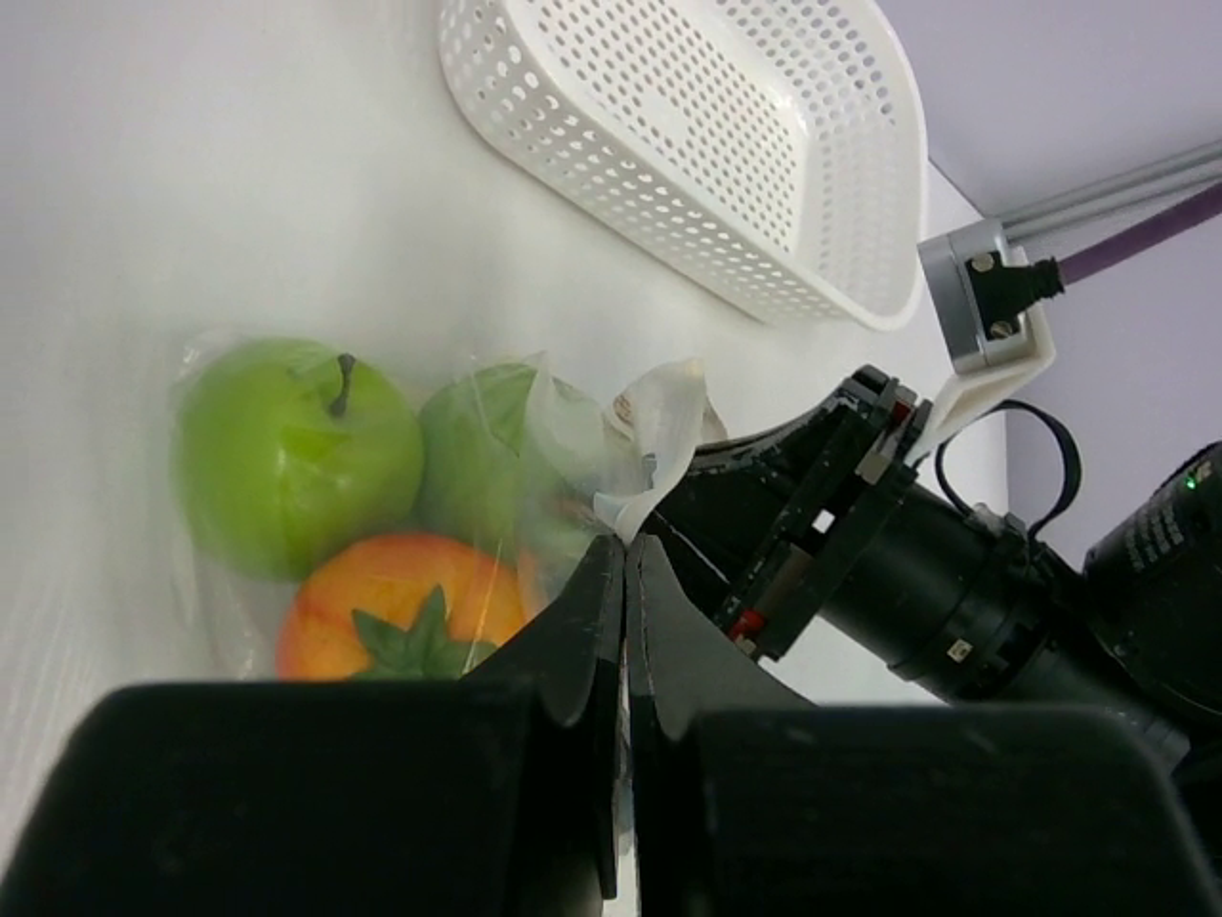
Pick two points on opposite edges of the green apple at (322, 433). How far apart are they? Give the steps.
Physical size ≈ 8.7 cm
Edges: (183, 510), (397, 392)
Size in the image = √((397 − 183)² + (510 − 392)²) = 244 px
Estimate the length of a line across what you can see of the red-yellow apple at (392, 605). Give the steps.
Physical size ≈ 7.1 cm
Edges: (291, 608), (526, 603)
Size in the image = √((526 − 291)² + (608 − 603)²) = 235 px
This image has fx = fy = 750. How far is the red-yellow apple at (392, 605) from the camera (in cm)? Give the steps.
Distance from the camera = focal length × physical size / size in the image = 750 × 7.1 / 235 = 22.7 cm
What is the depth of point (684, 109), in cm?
48.0
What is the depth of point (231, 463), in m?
0.229
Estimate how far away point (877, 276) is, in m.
0.508
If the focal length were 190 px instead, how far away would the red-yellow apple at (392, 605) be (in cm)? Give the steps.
Distance from the camera = focal length × physical size / size in the image = 190 × 7.1 / 235 = 5.7 cm
